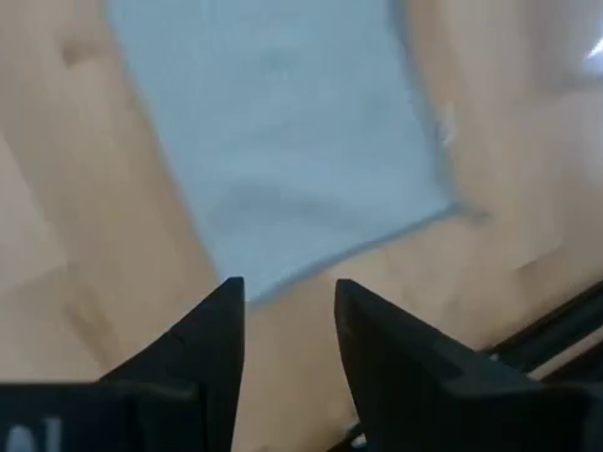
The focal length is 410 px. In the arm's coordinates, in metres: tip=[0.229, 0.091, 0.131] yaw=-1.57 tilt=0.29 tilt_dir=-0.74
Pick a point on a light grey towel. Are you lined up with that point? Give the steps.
Light grey towel: at (287, 106)
Where the gripper would land: (231, 222)
Offset right in the picture ~ 0.034 m
Offset up in the picture ~ 0.071 m
Picture right, in the arm's axes = (cos(yaw), sin(yaw)) = (cos(-1.57), sin(-1.57)) = (0.001, -1.000)
Picture up, in the arm's axes = (-sin(yaw), cos(yaw)) = (1.000, 0.001)
Move = offset right * picture right + offset up * picture up = 0.034 * (0.001, -1.000) + 0.071 * (1.000, 0.001) = (0.071, -0.034) m
Goal = tip + move = (0.229, 0.091) + (0.071, -0.034) = (0.300, 0.057) m
Distance to move = sqrt(0.071**2 + (-0.034)**2) = 0.079 m
Lined up (within 0.02 m)? 0.079 >= 0.02, so no
